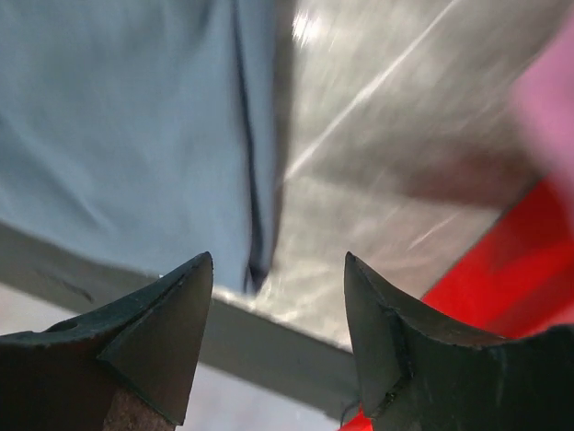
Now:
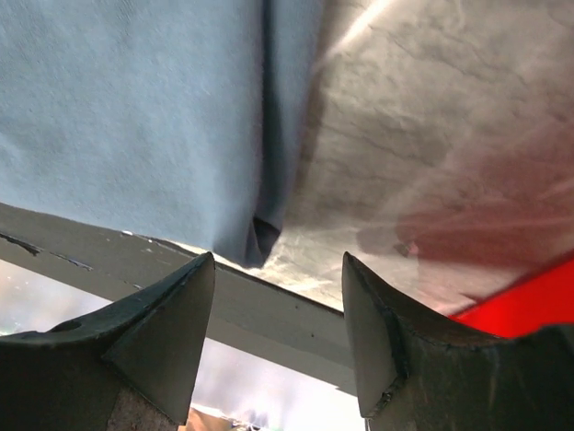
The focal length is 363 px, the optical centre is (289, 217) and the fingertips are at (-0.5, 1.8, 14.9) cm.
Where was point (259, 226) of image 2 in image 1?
[252, 267]
